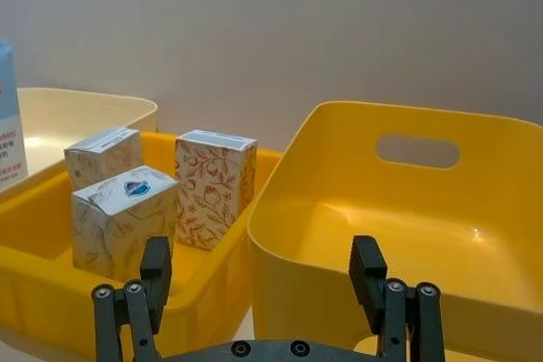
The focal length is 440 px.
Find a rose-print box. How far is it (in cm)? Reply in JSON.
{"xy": [214, 166], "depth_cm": 36.3}
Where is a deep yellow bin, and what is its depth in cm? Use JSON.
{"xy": [491, 227], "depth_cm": 42.5}
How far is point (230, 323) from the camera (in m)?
0.305
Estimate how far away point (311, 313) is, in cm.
20.1
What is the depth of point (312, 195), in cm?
45.3
